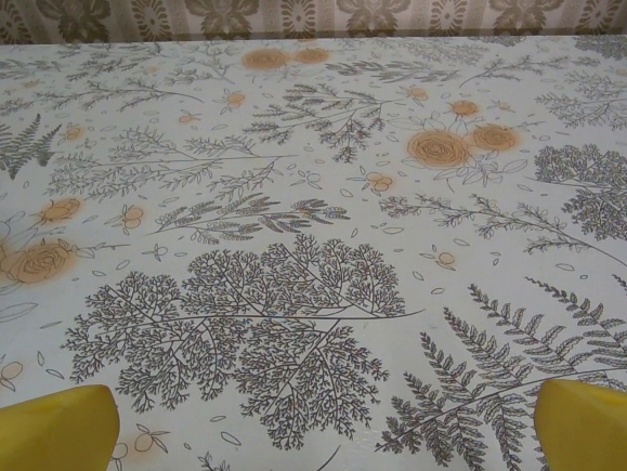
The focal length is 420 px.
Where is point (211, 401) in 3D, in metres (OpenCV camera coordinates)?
(-0.041, 0.067, 0.170)

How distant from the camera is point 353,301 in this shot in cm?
20.0

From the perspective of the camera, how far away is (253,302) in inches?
7.93

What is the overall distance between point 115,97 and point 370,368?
289 millimetres

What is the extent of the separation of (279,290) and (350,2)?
313mm

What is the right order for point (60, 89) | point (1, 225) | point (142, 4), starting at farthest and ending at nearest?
1. point (142, 4)
2. point (60, 89)
3. point (1, 225)

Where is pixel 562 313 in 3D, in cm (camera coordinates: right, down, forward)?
(11.5, 3.6, 19.1)

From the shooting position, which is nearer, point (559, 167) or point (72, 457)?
point (72, 457)

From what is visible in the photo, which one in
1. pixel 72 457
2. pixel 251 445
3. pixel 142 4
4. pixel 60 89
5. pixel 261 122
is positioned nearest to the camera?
pixel 72 457

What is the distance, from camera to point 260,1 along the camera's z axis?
397mm

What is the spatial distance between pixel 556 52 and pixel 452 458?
35.9 cm

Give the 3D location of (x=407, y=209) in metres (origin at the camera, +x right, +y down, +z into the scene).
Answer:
(0.054, -0.015, 0.240)

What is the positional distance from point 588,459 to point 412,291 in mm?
128

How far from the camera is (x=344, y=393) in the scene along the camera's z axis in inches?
6.69

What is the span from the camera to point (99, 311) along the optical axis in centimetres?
20.1

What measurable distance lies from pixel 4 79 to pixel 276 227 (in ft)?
0.982

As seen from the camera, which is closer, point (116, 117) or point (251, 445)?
point (251, 445)

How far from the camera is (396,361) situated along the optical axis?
17.9cm

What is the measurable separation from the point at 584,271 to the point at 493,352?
7.1 cm

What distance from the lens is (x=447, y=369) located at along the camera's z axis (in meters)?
0.175

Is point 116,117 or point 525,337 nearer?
point 525,337

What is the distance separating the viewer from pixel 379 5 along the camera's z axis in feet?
1.300

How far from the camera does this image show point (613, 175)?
0.253 meters
